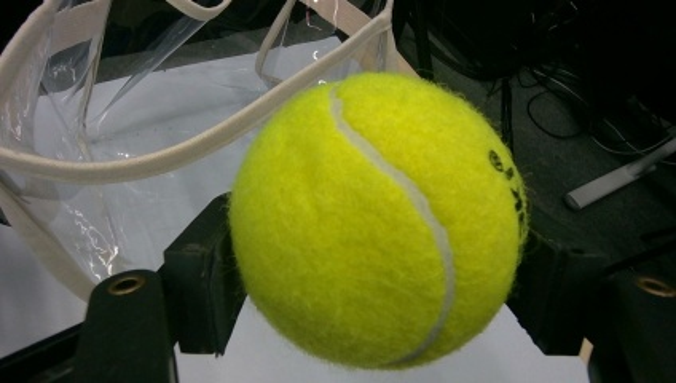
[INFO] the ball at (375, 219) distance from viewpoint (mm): 55
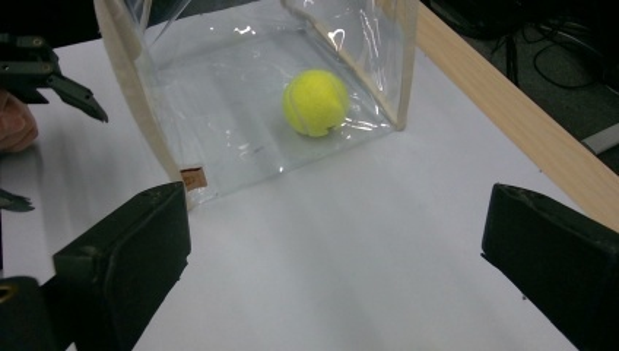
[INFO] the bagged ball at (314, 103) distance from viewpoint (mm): 297
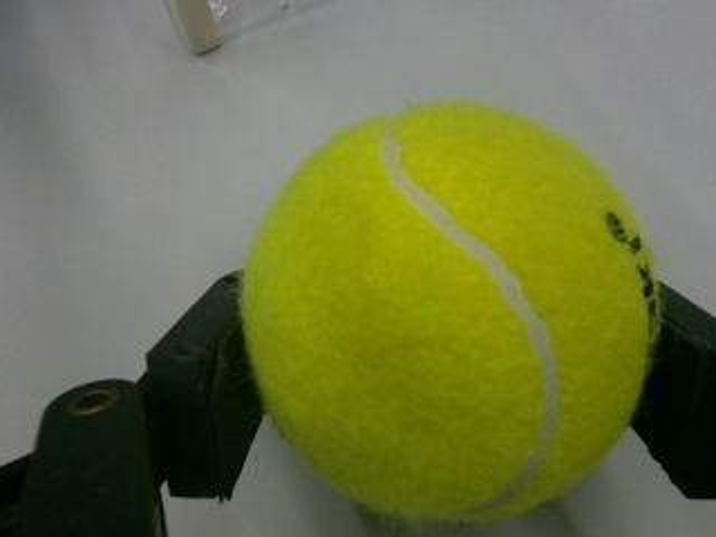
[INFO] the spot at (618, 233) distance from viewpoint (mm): 58
